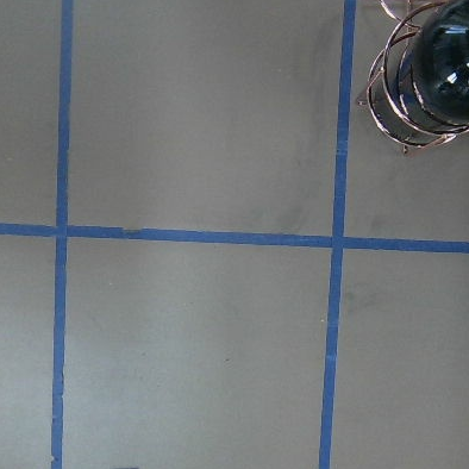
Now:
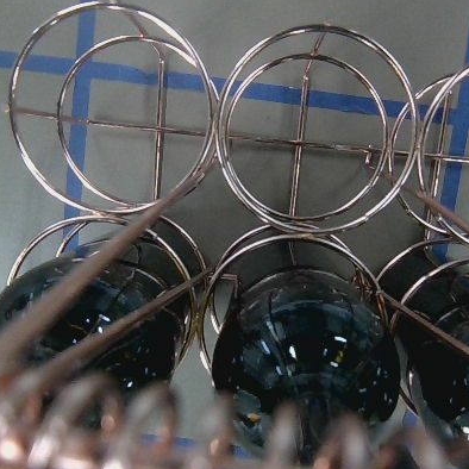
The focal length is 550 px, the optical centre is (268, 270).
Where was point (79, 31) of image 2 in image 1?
out of view
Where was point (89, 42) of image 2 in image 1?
out of view
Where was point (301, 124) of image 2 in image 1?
out of view
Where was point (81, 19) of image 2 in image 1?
out of view
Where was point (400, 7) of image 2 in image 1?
out of view
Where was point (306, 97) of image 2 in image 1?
out of view
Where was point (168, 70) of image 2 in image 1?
out of view
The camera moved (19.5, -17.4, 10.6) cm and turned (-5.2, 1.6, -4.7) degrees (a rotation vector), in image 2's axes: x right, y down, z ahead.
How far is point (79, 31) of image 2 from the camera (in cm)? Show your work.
Match in image 1: out of view, so can't triangulate
Estimated depth ≈ 33.1 cm
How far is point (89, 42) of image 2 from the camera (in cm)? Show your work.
Match in image 1: out of view, so can't triangulate
Estimated depth ≈ 33.2 cm
